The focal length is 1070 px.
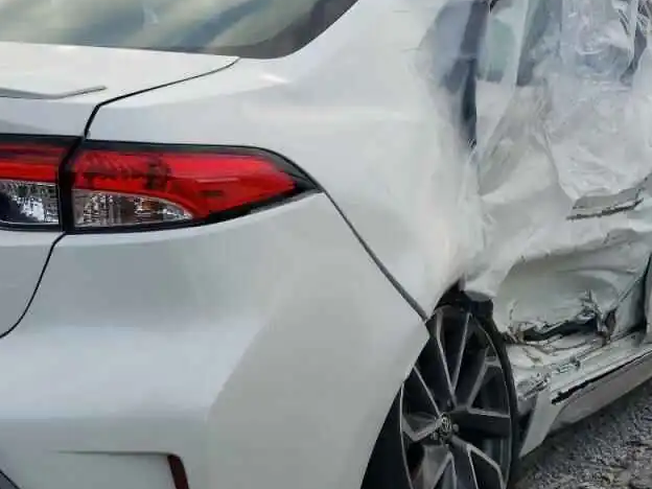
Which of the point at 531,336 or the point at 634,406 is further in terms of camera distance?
the point at 634,406

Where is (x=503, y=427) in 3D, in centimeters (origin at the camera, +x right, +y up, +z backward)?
(43, -45, -262)

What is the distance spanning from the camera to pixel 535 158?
113 inches

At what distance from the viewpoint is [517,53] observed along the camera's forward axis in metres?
2.71

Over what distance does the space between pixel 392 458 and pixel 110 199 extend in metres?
0.85

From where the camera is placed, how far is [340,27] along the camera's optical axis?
226 cm

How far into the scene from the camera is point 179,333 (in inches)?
69.9

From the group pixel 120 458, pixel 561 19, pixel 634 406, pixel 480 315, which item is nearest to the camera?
pixel 120 458

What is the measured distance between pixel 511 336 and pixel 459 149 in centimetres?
77

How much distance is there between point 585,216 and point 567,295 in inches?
10.6

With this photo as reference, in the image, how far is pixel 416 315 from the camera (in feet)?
7.13

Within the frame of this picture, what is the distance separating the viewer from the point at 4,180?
1786mm

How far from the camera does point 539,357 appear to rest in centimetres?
304

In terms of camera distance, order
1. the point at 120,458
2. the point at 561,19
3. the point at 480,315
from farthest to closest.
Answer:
the point at 561,19
the point at 480,315
the point at 120,458

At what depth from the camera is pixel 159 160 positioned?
5.86ft

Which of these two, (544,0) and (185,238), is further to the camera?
(544,0)

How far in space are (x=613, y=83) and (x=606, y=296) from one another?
0.65m

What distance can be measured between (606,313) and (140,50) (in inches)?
72.2

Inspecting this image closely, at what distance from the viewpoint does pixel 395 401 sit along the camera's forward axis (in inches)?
86.6

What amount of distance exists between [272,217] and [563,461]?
185 centimetres

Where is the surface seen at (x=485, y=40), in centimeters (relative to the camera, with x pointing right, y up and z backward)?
(37, 48, -260)

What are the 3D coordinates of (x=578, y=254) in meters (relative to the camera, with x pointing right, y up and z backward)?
(0.74, -0.03, -3.19)

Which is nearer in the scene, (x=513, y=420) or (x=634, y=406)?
(x=513, y=420)
